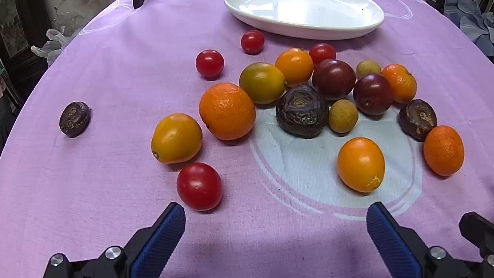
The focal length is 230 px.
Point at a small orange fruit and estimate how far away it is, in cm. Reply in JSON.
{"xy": [227, 113], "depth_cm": 16.0}
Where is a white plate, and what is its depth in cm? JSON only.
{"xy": [298, 8], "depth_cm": 33.5}
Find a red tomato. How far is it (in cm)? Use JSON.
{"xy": [199, 182], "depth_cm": 13.6}
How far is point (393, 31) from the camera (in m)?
0.321
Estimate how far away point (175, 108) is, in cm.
20.6
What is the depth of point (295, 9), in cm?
33.5
